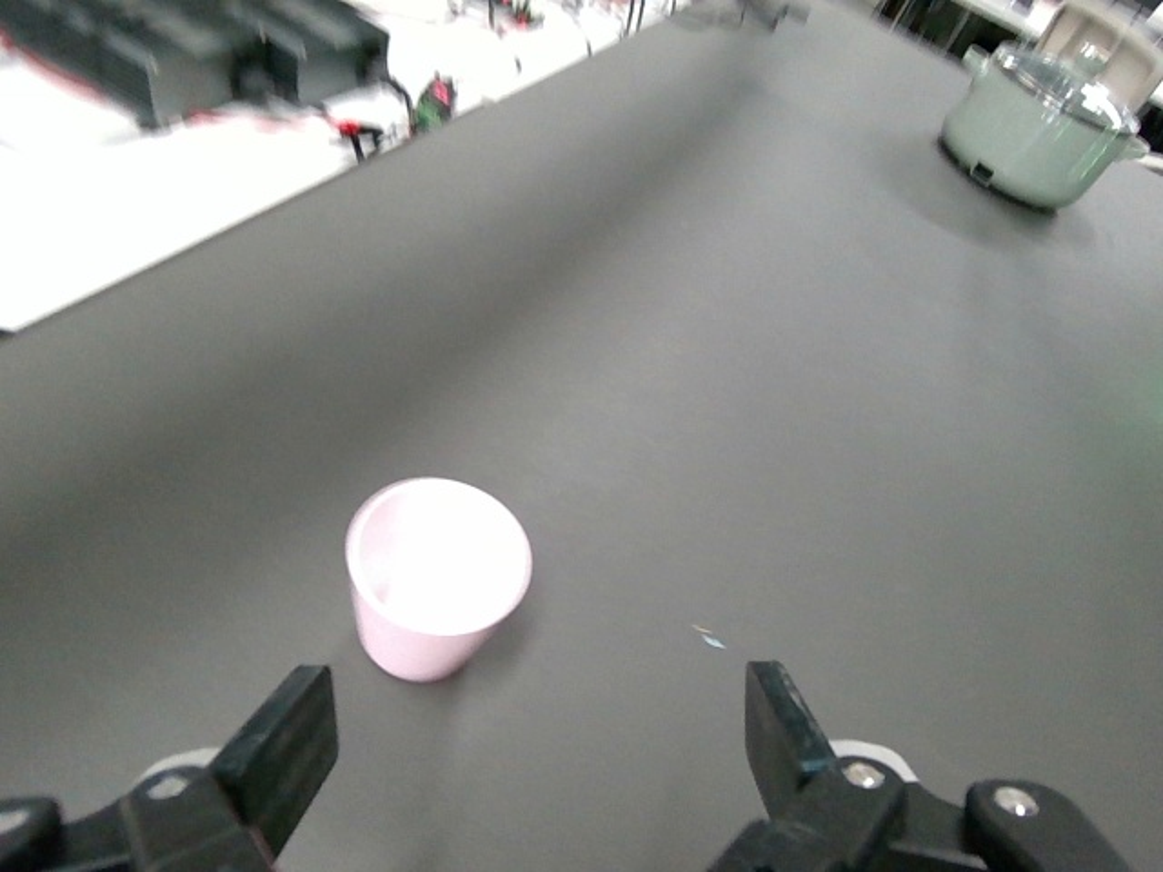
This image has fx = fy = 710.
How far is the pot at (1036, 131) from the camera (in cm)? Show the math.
True size ≈ 25.3 cm
Opposite edges: (958, 103), (1125, 159)
Size in the image = √((1125 − 958)² + (159 − 103)²) = 176 px
Depth = focal length × true size / size in the image = 710 × 25.3 / 176 = 102.1 cm
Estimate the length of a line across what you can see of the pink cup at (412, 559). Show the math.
True size ≈ 7.8 cm
Opposite edges: (359, 512), (493, 632)
Size in the image = √((493 − 359)² + (632 − 512)²) = 180 px
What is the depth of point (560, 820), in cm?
32.7
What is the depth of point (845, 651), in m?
0.44
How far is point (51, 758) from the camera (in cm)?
28.3
